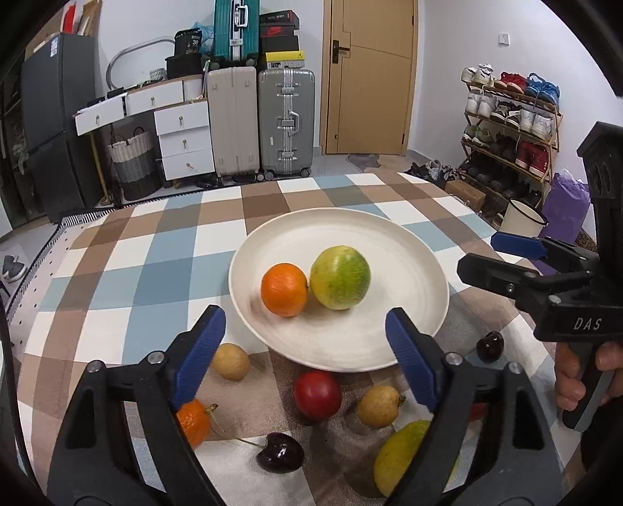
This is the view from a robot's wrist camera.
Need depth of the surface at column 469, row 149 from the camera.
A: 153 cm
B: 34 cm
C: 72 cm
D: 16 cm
A
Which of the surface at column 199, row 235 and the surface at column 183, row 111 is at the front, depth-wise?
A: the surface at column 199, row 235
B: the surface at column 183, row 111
A
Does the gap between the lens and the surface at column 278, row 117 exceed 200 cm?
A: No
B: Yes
A
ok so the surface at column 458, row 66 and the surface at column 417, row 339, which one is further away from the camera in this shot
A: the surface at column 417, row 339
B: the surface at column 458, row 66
B
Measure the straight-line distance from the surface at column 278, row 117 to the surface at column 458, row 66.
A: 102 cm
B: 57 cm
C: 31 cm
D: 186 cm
D
